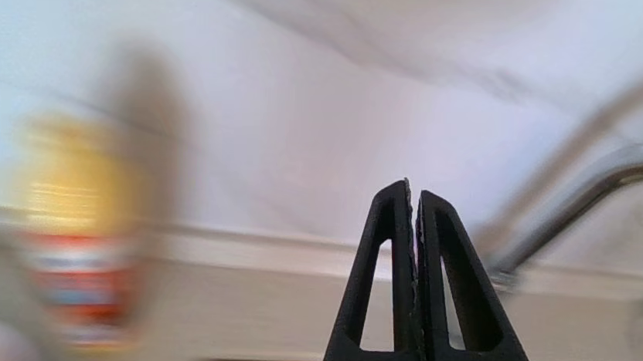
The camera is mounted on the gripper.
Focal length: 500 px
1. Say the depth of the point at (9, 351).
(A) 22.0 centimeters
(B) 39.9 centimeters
(B)
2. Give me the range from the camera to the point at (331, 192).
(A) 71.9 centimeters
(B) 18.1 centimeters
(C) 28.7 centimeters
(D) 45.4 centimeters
(D)
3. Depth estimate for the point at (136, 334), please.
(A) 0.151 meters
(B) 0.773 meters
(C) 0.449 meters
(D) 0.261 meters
(C)
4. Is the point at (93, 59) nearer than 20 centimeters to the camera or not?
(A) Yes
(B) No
(B)
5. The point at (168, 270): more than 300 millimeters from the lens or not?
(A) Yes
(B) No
(A)
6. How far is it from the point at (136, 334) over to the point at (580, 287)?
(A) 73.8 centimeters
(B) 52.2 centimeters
(B)
